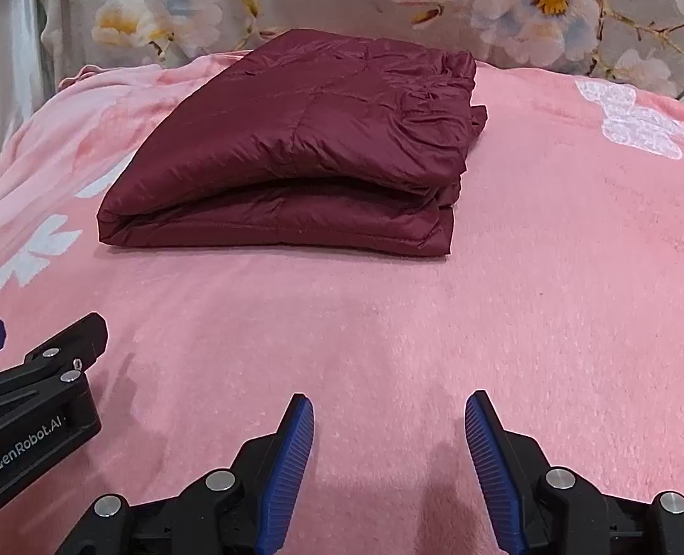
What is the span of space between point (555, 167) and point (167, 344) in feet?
1.04

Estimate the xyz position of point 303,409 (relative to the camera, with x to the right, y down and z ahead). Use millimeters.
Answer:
(-12, 39, 113)

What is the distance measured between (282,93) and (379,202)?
0.328 ft

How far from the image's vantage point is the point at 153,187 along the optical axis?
0.22 metres

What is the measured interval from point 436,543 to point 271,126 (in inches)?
8.15

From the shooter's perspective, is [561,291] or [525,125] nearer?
[561,291]

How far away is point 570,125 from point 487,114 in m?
0.10

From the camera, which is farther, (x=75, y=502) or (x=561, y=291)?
(x=561, y=291)

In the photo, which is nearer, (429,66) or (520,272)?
(520,272)

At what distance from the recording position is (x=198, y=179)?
0.706 ft

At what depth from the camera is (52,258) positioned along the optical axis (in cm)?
27.1

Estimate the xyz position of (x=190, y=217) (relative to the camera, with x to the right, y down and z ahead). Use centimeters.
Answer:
(-9.5, -3.8, 23.4)

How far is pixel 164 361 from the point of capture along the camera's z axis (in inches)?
6.90

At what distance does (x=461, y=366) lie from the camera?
15.5cm

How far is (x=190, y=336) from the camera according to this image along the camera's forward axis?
0.19m

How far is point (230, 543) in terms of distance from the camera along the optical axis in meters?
0.06

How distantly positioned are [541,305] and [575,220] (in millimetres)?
96

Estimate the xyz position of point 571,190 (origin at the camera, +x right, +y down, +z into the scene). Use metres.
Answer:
(0.173, -0.070, 0.263)

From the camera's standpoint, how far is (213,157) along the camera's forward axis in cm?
20.9

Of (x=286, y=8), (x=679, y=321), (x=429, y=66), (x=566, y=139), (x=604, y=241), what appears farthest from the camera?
(x=286, y=8)

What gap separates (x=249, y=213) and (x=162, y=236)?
0.222 feet

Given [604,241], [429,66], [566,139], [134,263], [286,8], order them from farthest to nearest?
[286,8], [566,139], [429,66], [134,263], [604,241]

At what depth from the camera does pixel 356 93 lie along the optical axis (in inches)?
8.72
